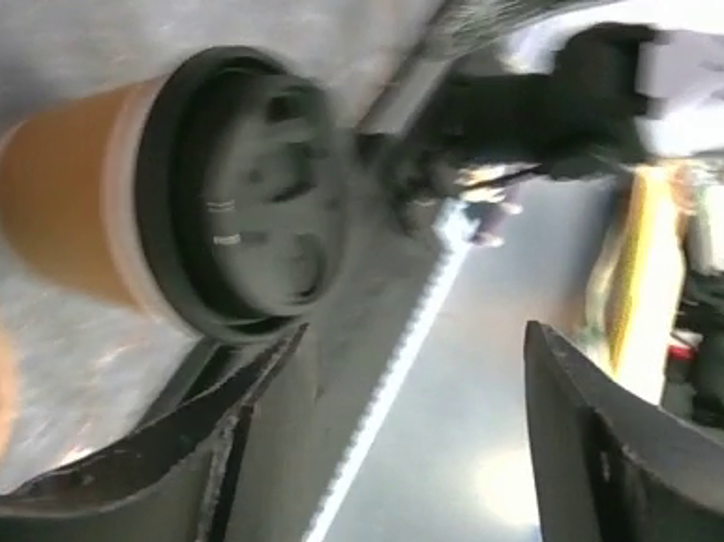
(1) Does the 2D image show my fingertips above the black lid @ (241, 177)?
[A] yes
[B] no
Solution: [B] no
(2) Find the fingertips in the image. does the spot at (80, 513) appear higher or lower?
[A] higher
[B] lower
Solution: [B] lower
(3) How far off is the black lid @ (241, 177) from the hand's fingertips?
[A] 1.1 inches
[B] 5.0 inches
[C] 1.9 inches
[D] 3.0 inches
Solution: [D] 3.0 inches
